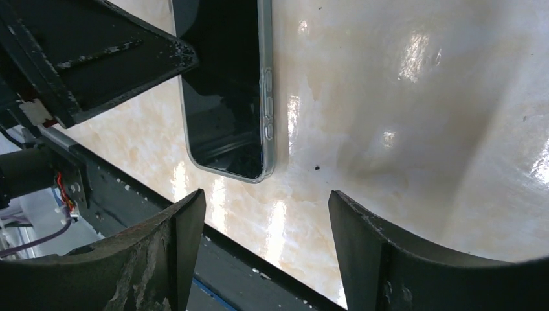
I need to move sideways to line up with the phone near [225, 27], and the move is 0.024 m left.
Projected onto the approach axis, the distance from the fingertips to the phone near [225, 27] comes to 0.081 m.
